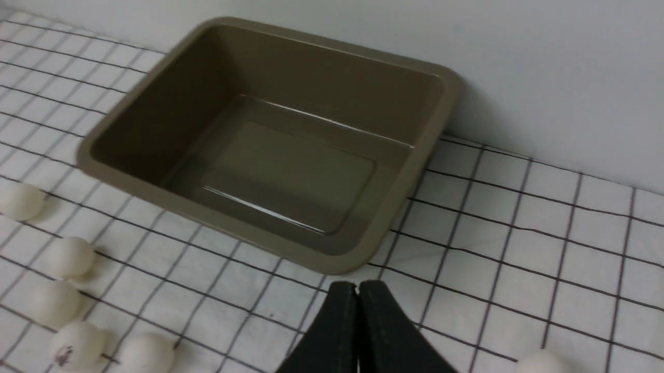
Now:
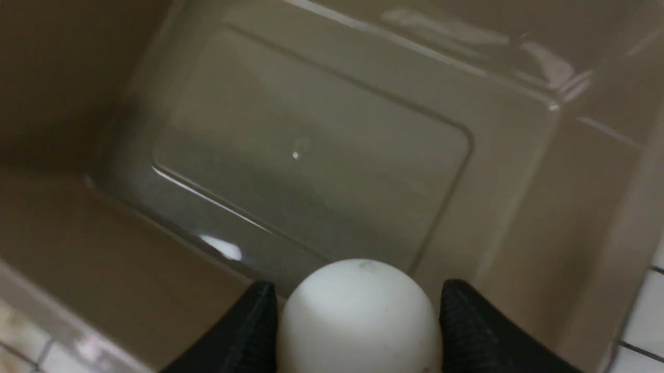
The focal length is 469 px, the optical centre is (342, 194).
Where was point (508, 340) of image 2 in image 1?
on the gripper
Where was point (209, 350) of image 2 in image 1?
on the gripper
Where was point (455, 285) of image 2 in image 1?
on the gripper
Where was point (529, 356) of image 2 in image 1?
on the gripper
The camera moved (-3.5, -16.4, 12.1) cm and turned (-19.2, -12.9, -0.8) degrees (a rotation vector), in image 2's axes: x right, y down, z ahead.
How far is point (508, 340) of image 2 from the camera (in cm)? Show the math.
Match in image 1: it moves with the camera, so can't triangulate
Depth by eye ≈ 8.5 cm
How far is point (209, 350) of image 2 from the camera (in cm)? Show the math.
Match in image 1: it moves with the camera, so can't triangulate
Depth by eye ≈ 8.4 cm
